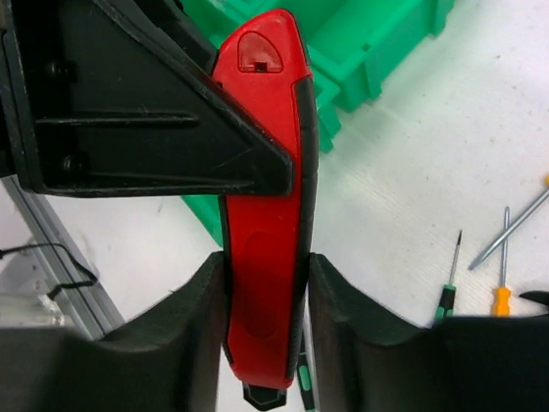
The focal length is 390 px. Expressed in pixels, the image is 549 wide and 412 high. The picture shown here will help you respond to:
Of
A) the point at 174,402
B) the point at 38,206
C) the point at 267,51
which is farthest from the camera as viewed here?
the point at 38,206

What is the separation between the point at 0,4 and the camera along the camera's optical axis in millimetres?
104

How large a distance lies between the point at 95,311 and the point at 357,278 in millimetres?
306

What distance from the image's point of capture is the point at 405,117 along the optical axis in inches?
14.61

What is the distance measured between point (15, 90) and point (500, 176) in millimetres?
347

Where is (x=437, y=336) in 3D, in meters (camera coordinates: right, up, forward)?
(0.017, -0.014, 0.040)

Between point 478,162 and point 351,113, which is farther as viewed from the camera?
point 351,113

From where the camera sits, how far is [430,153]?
354 mm

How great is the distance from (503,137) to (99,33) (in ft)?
1.105

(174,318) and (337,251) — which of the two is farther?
(337,251)

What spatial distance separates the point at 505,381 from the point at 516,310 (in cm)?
32.7

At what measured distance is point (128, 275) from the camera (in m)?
0.443

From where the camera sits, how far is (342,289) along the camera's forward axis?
0.103 m

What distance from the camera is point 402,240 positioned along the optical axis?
0.346 meters

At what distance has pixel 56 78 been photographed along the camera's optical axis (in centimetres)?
11.5

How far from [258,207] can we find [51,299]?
430 millimetres

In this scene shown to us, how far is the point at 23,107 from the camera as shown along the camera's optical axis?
0.369ft

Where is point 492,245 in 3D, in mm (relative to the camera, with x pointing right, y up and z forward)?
(178, -32, 314)

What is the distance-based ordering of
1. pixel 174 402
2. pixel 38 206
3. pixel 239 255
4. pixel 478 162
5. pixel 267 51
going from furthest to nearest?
pixel 38 206
pixel 478 162
pixel 239 255
pixel 267 51
pixel 174 402

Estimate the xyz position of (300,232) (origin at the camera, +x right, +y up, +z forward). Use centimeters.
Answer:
(0.9, -0.9, 13.0)

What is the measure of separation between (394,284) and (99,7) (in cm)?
30.6

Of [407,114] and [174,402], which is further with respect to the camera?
[407,114]

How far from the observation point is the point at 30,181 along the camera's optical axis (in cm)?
11.9
